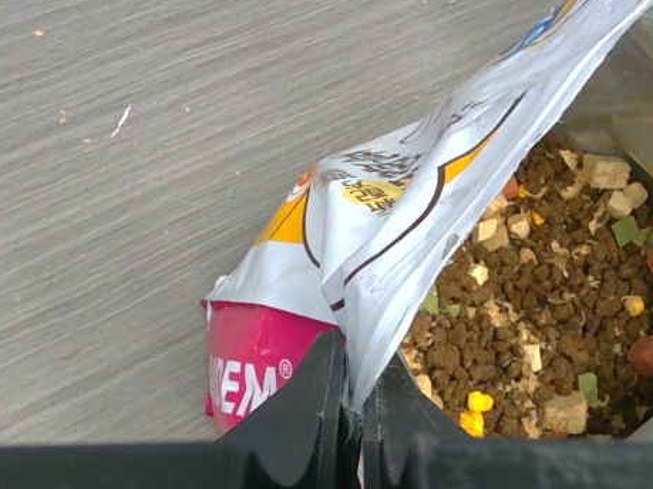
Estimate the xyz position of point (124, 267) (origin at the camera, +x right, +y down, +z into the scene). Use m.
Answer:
(-0.121, 0.015, 0.378)

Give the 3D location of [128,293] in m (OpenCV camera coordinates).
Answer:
(-0.118, 0.030, 0.374)

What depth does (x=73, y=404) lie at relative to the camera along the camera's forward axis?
353 mm

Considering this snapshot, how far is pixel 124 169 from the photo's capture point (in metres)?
0.40

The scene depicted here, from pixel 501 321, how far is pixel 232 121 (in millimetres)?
221

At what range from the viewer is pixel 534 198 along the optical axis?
31.2 centimetres

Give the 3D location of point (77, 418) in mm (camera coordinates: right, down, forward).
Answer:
(-140, 99, 351)

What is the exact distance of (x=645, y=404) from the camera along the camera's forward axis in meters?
0.30

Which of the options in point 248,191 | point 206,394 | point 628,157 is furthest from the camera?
point 248,191

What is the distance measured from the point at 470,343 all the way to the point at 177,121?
238 mm

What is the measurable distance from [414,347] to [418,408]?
0.666 feet

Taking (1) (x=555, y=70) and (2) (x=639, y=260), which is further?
(2) (x=639, y=260)

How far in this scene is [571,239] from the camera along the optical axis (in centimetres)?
31.6

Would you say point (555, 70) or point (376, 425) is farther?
point (555, 70)

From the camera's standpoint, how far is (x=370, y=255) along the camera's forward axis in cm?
12.1

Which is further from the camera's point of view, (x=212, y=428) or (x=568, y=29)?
(x=212, y=428)

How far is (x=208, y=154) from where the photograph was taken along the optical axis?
0.41 metres

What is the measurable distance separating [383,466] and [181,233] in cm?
33.2

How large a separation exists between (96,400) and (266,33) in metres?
0.27

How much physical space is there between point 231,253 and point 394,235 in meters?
0.28

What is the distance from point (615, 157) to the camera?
306 mm

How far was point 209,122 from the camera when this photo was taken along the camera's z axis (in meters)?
0.41

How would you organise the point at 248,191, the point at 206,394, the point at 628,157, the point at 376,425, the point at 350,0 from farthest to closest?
the point at 350,0
the point at 248,191
the point at 206,394
the point at 628,157
the point at 376,425
